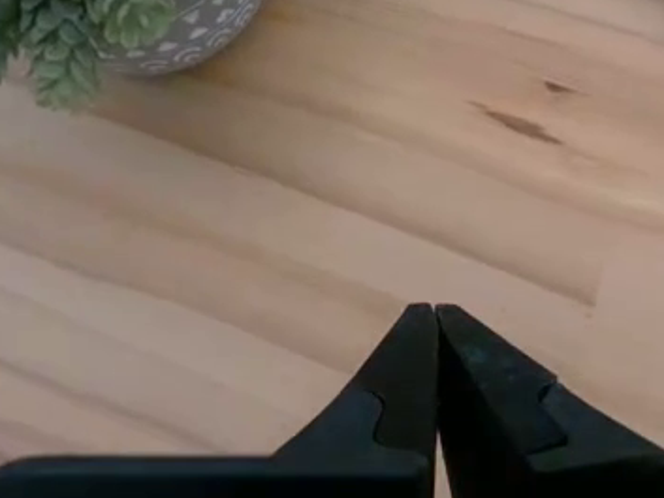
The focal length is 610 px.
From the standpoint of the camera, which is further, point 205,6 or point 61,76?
point 205,6

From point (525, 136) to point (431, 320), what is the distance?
0.13 m

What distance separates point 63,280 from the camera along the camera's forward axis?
0.22m

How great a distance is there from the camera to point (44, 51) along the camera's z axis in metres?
0.16

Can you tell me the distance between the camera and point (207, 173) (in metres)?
0.22

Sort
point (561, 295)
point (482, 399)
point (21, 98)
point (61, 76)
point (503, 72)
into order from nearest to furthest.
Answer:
point (482, 399) < point (61, 76) < point (561, 295) < point (503, 72) < point (21, 98)

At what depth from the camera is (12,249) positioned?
22.4cm

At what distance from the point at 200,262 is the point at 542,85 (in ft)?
0.44

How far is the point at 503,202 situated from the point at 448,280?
0.03 metres

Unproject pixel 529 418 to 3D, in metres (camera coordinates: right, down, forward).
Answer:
(0.021, 0.018, 0.064)

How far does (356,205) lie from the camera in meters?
0.21

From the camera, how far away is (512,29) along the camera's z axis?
217 mm

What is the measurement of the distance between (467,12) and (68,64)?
14.0 centimetres

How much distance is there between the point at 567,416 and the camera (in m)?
0.06

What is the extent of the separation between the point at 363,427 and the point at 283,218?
15.2cm

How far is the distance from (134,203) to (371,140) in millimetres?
87

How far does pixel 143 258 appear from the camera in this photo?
215mm

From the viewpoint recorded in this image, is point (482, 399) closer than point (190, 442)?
Yes

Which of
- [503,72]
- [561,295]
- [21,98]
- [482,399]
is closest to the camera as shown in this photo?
[482,399]

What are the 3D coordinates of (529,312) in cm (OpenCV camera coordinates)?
(6.3, 2.0, 19.0)

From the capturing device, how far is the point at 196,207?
0.713 feet

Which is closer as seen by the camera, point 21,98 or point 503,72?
point 503,72

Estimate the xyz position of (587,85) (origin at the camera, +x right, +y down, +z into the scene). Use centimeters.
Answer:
(9.1, -5.8, 20.7)
